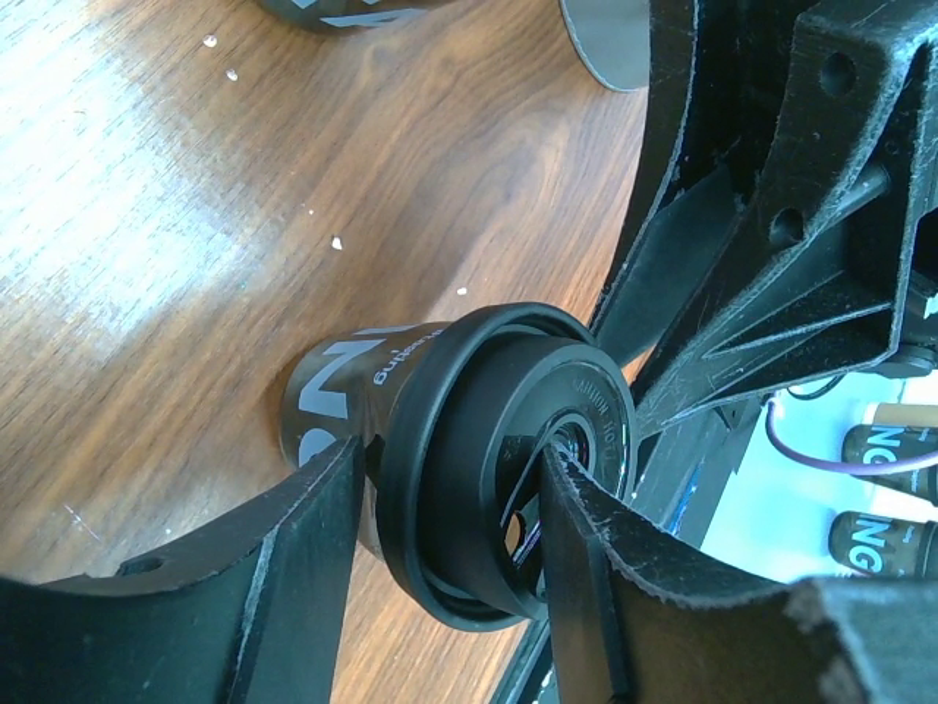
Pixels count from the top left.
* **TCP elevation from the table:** 8.3 cm
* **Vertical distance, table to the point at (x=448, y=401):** 9.6 cm
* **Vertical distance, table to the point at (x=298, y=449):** 1.9 cm
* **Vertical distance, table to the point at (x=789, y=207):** 14.6 cm
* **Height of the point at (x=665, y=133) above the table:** 10.9 cm
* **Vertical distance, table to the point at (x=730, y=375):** 12.2 cm
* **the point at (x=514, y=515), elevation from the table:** 10.7 cm
